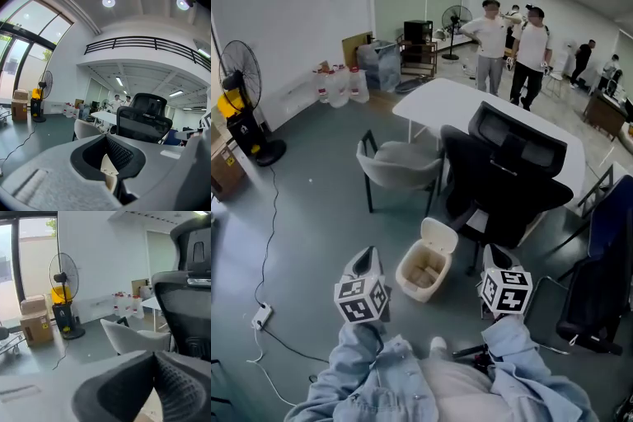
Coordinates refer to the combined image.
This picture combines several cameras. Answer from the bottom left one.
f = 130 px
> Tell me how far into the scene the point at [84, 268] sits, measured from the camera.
Approximately 9.5 feet.
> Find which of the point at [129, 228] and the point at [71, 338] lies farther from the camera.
The point at [129, 228], it's more distant.
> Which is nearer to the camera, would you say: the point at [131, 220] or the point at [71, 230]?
Looks like the point at [71, 230].
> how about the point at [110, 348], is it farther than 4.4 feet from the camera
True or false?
True.
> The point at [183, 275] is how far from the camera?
It's roughly 1.0 feet from the lens.
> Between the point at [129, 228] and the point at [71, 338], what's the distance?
Around 10.1 feet.
